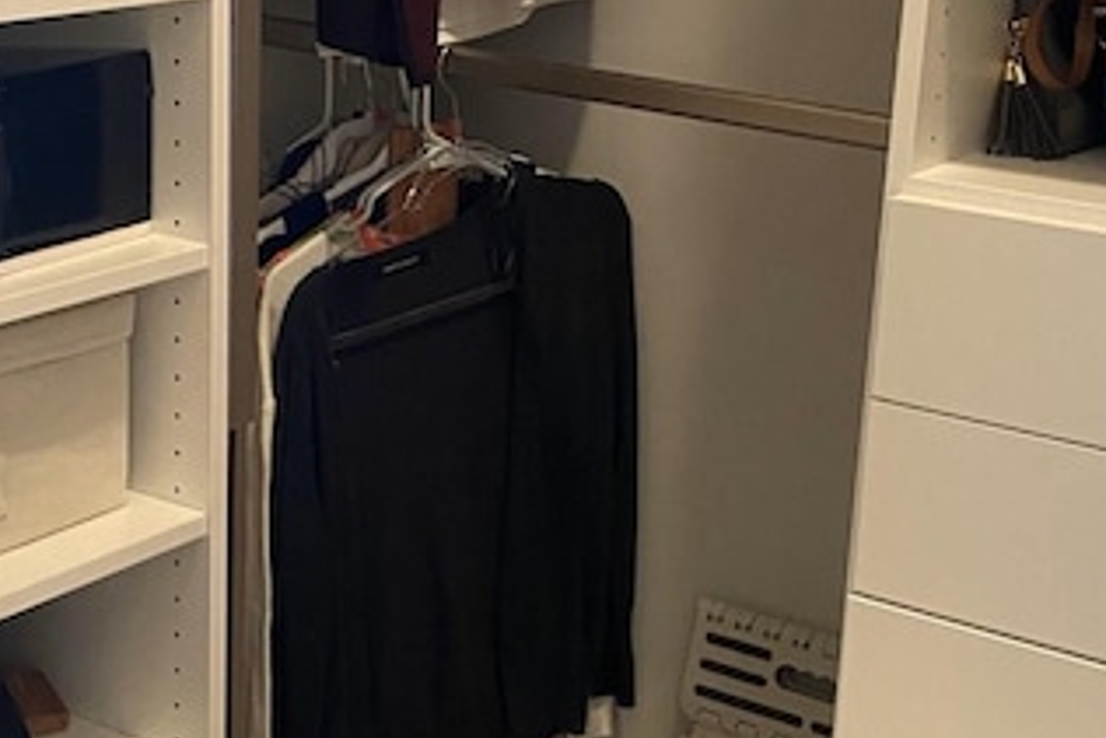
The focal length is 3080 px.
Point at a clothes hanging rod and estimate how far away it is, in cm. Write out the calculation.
Location: (635, 89)
Edges: (264, 26), (887, 131)
Size in pixels = sqrt((887 - 264)^2 + (131 - 26)^2) = 632 px
Physical size: about 53.6 cm
Depth = focal length * physical size / size in pixels = 3080 * 53.6 / 632 = 261.2 cm
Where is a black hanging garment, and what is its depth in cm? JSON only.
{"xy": [446, 515], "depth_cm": 274.3}
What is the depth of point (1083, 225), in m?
2.18
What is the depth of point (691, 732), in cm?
300.5
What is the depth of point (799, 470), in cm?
290.7
